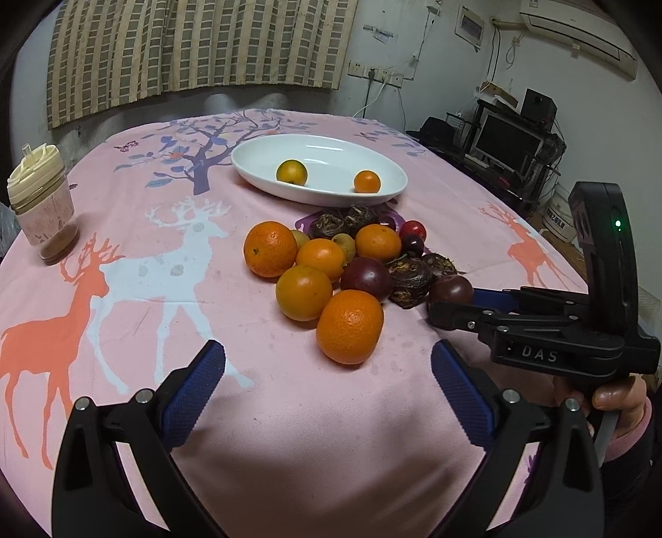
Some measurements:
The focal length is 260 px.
- Subtracting the camera distance of the red fruit @ (412, 226) from that of the yellow-orange citrus fruit @ (350, 324), is the result positive or negative? Answer in JSON.
- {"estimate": "negative"}
- Would it be accurate to say the red fruit @ (412, 226) is farther from the camera than the yellow-orange citrus fruit @ (350, 324)? Answer in JSON.
- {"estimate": "yes"}
